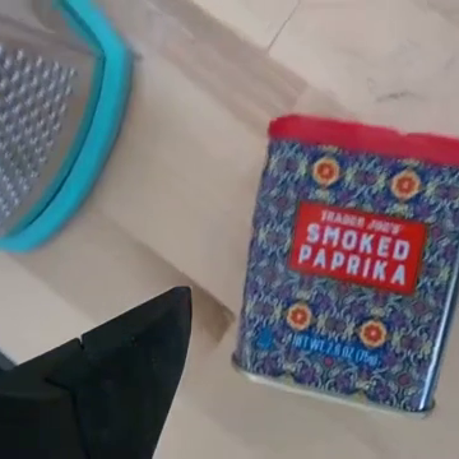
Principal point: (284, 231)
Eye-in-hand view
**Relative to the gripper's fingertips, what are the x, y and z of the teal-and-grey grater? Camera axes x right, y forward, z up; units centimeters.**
(-9.9, 1.7, 6.2)

